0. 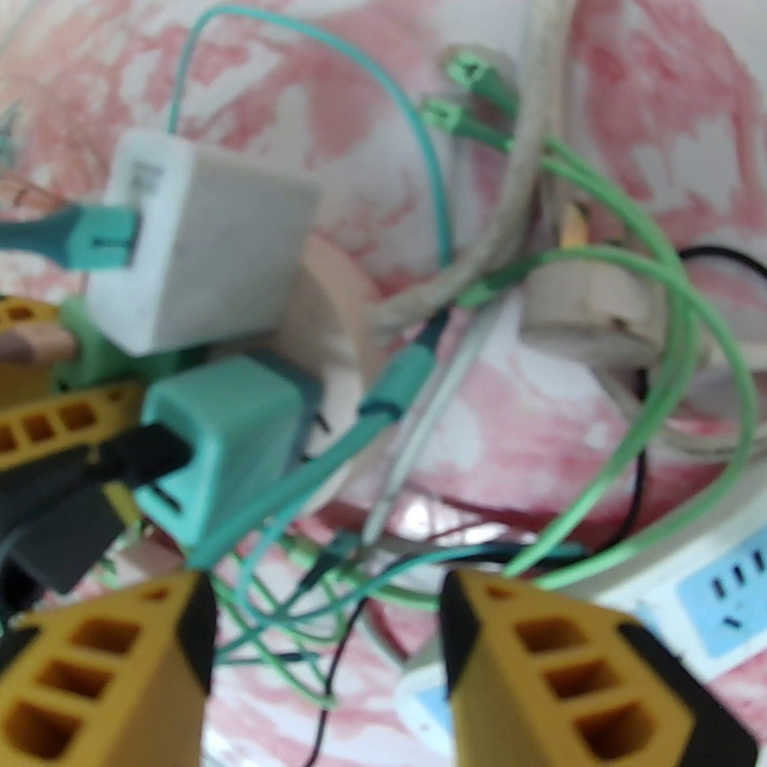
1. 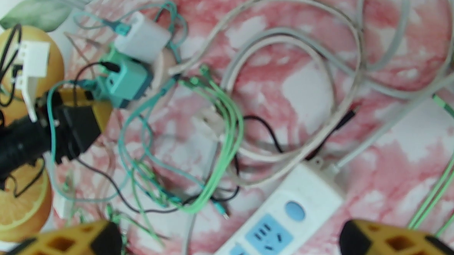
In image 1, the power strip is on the right.
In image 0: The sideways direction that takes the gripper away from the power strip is left.
